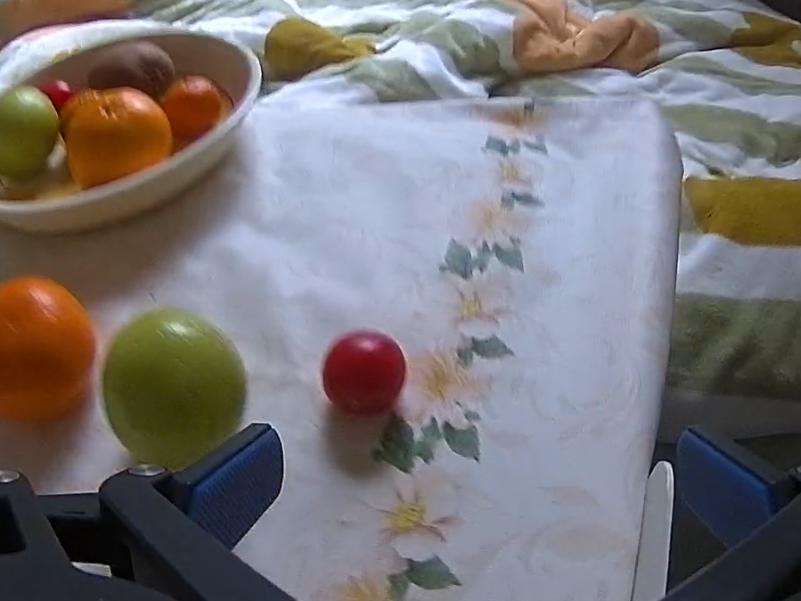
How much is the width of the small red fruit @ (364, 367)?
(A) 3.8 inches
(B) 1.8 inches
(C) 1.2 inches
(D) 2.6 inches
C
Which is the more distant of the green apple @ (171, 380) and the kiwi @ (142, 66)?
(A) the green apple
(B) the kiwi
B
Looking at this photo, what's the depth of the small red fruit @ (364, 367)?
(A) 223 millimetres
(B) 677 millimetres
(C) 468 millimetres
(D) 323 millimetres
A
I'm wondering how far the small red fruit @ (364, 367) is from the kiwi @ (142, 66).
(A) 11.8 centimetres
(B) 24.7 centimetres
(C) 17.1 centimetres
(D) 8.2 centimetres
B
